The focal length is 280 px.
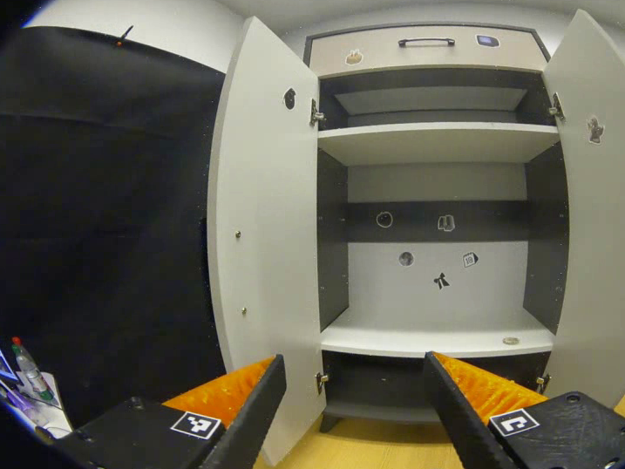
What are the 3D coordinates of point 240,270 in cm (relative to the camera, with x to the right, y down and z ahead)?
(-8.0, 4.4, 30.1)

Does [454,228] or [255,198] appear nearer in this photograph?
[255,198]

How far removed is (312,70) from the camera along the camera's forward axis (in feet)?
1.540

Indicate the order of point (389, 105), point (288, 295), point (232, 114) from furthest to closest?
point (389, 105), point (288, 295), point (232, 114)

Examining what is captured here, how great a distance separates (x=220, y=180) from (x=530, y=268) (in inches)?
26.66

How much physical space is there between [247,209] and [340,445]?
631 millimetres

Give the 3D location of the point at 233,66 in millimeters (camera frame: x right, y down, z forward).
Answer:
(-103, -218, 264)

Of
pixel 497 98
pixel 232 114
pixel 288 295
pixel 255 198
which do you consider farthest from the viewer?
pixel 497 98

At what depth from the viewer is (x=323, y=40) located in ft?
1.532

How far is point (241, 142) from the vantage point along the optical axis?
29.4 cm

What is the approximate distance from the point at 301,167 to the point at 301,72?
7.61 inches

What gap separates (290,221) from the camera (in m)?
0.404

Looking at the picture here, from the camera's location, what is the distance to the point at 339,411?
49.1cm

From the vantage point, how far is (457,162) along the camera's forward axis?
0.611 m

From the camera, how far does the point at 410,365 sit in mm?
673

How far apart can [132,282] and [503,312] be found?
1.079m

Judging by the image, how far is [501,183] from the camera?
0.571 meters

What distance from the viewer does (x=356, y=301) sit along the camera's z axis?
0.734m

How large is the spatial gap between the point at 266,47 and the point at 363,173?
45.9cm

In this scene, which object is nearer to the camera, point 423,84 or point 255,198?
point 255,198

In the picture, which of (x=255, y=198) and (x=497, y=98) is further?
(x=497, y=98)

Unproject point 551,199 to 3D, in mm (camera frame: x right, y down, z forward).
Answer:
(455, -81, 396)

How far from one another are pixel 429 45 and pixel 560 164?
351 mm
